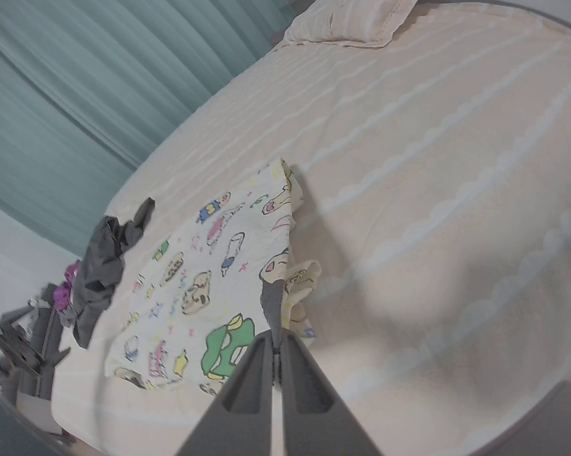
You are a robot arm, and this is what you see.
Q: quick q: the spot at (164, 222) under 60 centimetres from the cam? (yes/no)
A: yes
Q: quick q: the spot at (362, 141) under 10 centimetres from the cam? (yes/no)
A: no
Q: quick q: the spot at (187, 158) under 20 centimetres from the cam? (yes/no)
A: no
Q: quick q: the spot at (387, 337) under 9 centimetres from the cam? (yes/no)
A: no
